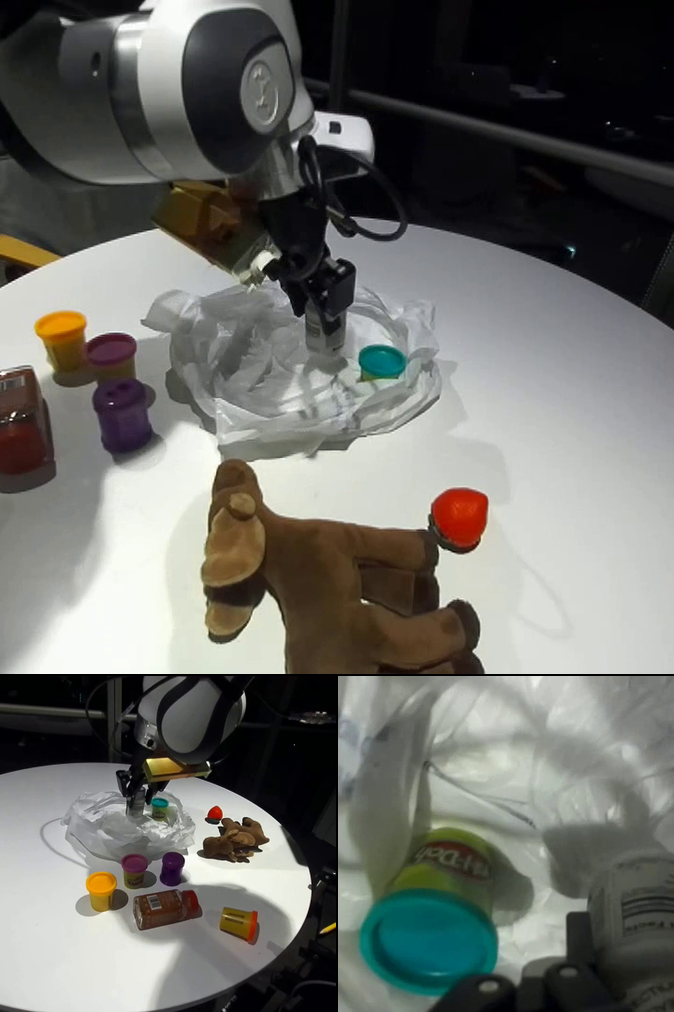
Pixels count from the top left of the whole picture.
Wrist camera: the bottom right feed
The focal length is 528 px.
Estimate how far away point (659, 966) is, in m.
0.134
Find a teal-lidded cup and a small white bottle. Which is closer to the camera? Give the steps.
Teal-lidded cup: pixel (429, 939), depth ~ 18.5 cm
Small white bottle: pixel (647, 898), depth ~ 15.0 cm
Depths: 15.0 < 18.5
Closer: small white bottle
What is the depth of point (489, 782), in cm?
19.9
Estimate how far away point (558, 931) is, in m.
0.238
